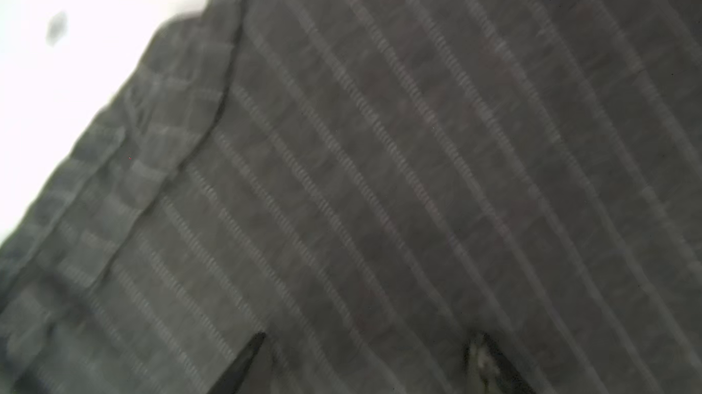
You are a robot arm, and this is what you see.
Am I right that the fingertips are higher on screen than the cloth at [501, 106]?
No.
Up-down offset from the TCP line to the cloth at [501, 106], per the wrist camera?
5.9 centimetres up.
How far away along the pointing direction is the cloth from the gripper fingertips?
~2.3 centimetres.
